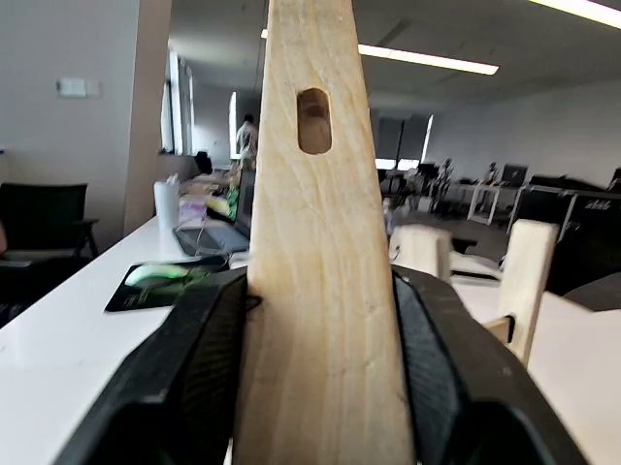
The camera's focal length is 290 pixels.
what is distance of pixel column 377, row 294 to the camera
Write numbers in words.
eight centimetres

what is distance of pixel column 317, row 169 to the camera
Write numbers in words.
nine centimetres

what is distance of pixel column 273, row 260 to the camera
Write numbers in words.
eight centimetres

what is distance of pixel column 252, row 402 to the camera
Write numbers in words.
seven centimetres

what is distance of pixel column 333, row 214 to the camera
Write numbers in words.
nine centimetres

